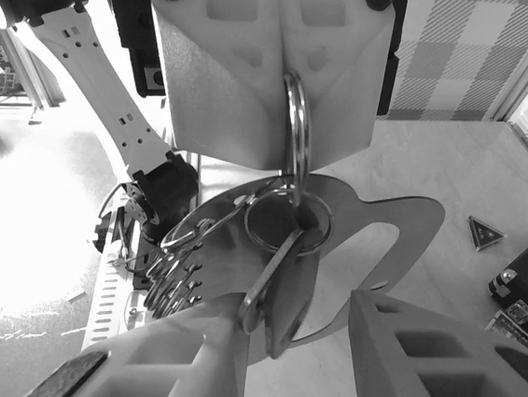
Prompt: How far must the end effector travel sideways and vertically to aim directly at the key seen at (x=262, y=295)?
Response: left: 0.9 centimeters; up: 0.8 centimeters

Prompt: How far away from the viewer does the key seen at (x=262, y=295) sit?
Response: 8.7 centimeters

